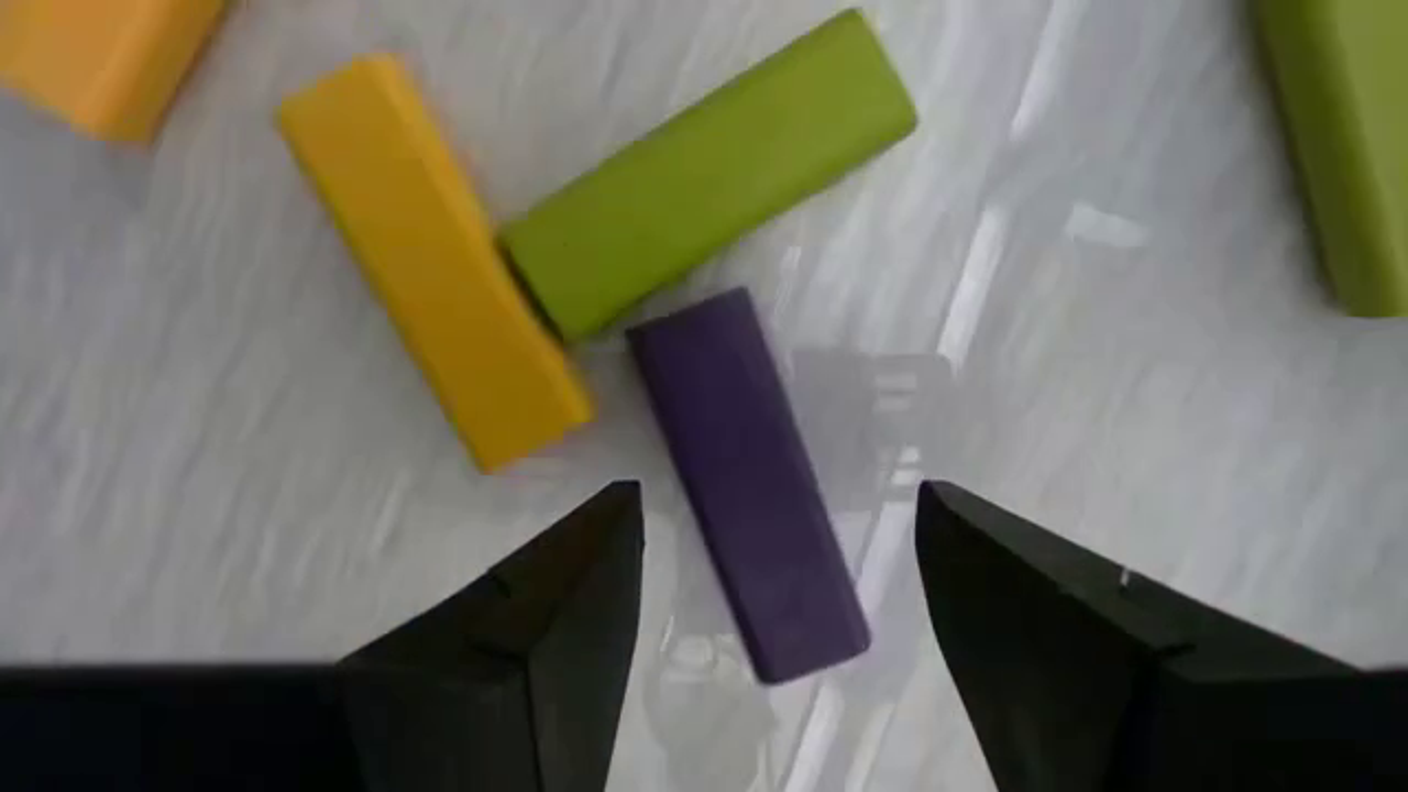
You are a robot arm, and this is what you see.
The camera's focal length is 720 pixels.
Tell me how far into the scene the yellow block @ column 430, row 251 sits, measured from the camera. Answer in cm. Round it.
Somewhere near 13 centimetres.

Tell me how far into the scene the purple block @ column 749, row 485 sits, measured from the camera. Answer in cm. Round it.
Somewhere near 14 centimetres.

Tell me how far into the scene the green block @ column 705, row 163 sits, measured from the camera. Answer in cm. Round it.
Somewhere near 13 centimetres.

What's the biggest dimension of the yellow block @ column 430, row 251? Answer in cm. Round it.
That's around 7 centimetres.

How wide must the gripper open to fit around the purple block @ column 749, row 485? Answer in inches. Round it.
Just about 1 inch.

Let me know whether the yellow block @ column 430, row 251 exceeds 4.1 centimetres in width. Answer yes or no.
no

